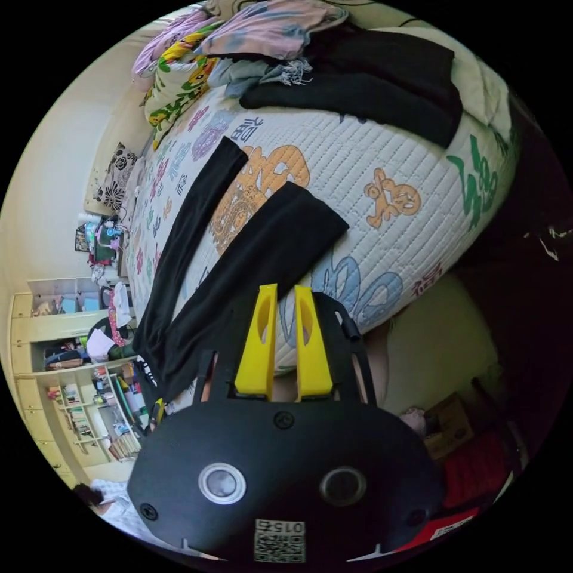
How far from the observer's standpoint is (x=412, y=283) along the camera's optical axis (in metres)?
0.151

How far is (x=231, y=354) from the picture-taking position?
0.071 meters

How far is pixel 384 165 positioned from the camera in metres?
0.122

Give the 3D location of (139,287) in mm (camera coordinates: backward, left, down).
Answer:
(-636, 708, -8)

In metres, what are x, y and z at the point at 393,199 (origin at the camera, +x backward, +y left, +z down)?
(-0.125, -0.102, -0.084)

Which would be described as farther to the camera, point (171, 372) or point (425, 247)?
point (171, 372)

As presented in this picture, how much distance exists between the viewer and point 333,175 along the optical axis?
0.487 feet

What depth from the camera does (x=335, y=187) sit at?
15.0 cm

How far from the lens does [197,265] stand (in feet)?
0.947

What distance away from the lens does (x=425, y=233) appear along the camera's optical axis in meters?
0.122

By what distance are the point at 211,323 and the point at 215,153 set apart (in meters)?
0.317

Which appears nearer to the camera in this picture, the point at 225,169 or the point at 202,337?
the point at 225,169

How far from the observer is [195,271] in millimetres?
293

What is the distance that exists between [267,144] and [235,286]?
8.40 inches

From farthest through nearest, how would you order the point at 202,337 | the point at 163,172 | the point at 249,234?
the point at 163,172
the point at 202,337
the point at 249,234

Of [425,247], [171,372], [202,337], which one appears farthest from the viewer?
[171,372]

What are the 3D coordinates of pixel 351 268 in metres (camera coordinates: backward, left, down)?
(-0.155, -0.065, -0.020)

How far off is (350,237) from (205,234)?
242 millimetres

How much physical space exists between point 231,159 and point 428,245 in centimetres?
30.0

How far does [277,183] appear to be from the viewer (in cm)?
18.4

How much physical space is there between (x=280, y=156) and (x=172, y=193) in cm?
38.4

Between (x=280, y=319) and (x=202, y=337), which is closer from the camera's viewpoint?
(x=280, y=319)
